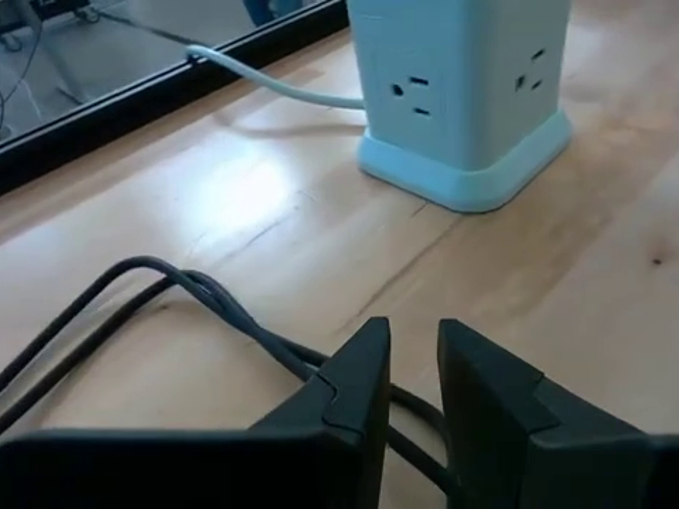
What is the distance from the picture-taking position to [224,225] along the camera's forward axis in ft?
0.704

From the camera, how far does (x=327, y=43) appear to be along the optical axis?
362 millimetres

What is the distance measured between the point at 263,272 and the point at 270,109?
0.487 ft

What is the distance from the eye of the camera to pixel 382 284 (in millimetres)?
169

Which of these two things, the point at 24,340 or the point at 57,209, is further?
the point at 57,209

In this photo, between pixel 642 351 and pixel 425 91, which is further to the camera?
pixel 425 91

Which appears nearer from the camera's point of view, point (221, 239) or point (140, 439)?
point (140, 439)

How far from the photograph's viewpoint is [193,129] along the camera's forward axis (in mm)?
296

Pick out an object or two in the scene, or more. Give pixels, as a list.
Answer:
- black cable [234, 314]

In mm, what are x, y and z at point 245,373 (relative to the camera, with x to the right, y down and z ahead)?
(-31, 39, 152)

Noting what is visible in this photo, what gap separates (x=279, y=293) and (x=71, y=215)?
140 millimetres

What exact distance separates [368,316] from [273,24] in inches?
11.03

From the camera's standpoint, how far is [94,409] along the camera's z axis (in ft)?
0.506

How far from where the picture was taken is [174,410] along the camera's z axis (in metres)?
0.147

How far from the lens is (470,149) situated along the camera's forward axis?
17.6 cm

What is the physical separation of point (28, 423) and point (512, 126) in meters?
0.203

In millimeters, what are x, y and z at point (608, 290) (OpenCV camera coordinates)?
(90, 12, 146)

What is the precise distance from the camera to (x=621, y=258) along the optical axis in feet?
0.508
